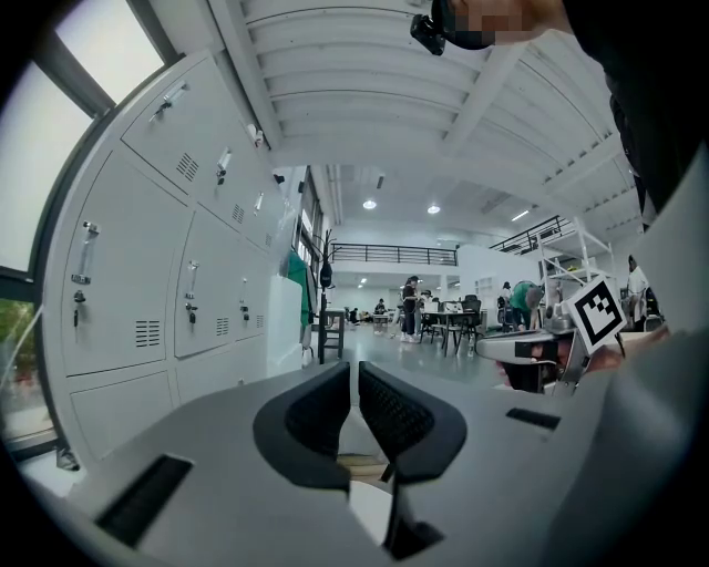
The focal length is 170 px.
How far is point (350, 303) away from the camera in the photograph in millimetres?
6075

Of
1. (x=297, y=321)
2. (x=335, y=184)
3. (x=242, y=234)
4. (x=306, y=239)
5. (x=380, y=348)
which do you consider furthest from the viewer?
(x=335, y=184)

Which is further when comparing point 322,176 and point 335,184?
point 335,184

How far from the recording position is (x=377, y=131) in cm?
146.4

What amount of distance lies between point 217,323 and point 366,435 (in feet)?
2.338

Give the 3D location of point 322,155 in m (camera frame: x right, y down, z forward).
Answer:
(-0.328, -1.387, 1.572)

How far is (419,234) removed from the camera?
6.389 meters

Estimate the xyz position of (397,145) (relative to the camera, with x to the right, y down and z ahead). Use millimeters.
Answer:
(491, -1516, 1530)

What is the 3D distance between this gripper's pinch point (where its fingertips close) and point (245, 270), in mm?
766

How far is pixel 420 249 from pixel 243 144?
6.506 m

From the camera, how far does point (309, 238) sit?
14.944 feet

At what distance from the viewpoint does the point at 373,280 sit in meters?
6.154

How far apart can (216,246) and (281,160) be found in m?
1.691

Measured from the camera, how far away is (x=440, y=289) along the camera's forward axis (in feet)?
19.366

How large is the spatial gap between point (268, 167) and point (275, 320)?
892 millimetres

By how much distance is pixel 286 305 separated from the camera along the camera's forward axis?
3.516 feet

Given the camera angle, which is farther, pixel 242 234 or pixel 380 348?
pixel 380 348

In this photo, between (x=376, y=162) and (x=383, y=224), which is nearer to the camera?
(x=376, y=162)

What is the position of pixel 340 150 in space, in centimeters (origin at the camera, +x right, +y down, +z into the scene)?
(-13.3, -143.7, 154.9)

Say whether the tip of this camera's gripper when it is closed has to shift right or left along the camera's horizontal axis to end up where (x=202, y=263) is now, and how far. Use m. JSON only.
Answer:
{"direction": "left", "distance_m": 0.491}

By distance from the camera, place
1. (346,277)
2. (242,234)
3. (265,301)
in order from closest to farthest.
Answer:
1. (242,234)
2. (265,301)
3. (346,277)

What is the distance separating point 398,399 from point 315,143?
7.206 feet

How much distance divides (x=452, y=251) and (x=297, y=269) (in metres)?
6.354

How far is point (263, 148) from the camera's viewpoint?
1.333 meters

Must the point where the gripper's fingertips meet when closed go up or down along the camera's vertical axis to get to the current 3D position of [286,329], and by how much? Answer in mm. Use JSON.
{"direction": "down", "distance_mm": 273}

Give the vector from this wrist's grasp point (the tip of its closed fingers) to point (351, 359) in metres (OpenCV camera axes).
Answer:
(-0.027, 1.205, 2.460)

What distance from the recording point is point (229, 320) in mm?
578
